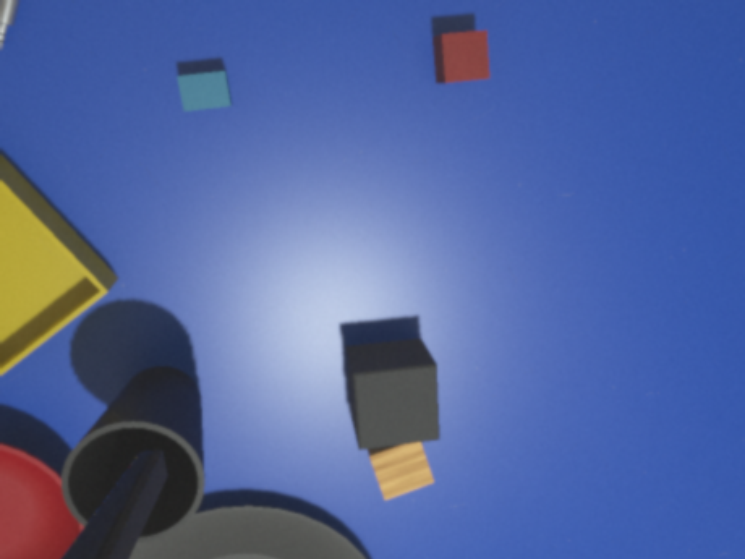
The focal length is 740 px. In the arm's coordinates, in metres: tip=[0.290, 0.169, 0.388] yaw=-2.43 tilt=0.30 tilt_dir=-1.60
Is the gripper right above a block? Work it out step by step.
Block: at (204, 91)
Spot straight below the gripper: (328, 189)
Offset right in the image ≈ -0.067 m
Offset up in the image ≈ 0.055 m
Image right, in the arm's axes = (cos(yaw), sin(yaw)) = (cos(-2.43), sin(-2.43)) = (-0.757, -0.653)
Image up, in the arm's axes = (-sin(yaw), cos(yaw)) = (0.653, -0.757)
Move = offset right * image right + offset up * image up = -0.067 * (-0.757, -0.653) + 0.055 * (0.653, -0.757) = (0.087, 0.002) m
Target = tip + move = (0.290, 0.169) + (0.087, 0.002) = (0.377, 0.171) m
Length of the move = sqrt(0.087^2 + 0.002^2) = 0.087 m
Lined up (within 0.02 m)? 0.087 >= 0.02, so no
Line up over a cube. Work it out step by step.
Cube: at (460, 57)
Spot straight below the gripper: (328, 189)
Offset right in the image ≈ 0.072 m
Offset up in the image ≈ 0.076 m
Image right, in the arm's axes = (cos(yaw), sin(yaw)) = (cos(-2.43), sin(-2.43)) = (-0.757, -0.653)
Image up, in the arm's axes = (-sin(yaw), cos(yaw)) = (0.653, -0.757)
Move = offset right * image right + offset up * image up = 0.072 * (-0.757, -0.653) + 0.076 * (0.653, -0.757) = (-0.005, -0.105) m
Target = tip + move = (0.290, 0.169) + (-0.005, -0.105) = (0.285, 0.064) m
Length of the move = sqrt((-0.005)^2 + (-0.105)^2) = 0.105 m
Lined up already (within 0.02 m)? 0.105 >= 0.02, so no
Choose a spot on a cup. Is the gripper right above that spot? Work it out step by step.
Cup: at (112, 452)
Spot straight below the gripper: (328, 189)
Offset right in the image ≈ -0.128 m
Offset up in the image ≈ -0.142 m
Image right, in the arm's axes = (cos(yaw), sin(yaw)) = (cos(-2.43), sin(-2.43)) = (-0.757, -0.653)
Image up, in the arm's axes = (-sin(yaw), cos(yaw)) = (0.653, -0.757)
Move = offset right * image right + offset up * image up = -0.128 * (-0.757, -0.653) + (-0.142) * (0.653, -0.757) = (0.004, 0.191) m
Target = tip + move = (0.290, 0.169) + (0.004, 0.191) = (0.294, 0.360) m
Length of the move = sqrt(0.004^2 + 0.191^2) = 0.191 m
Lined up (within 0.02 m)? 0.191 >= 0.02, so no
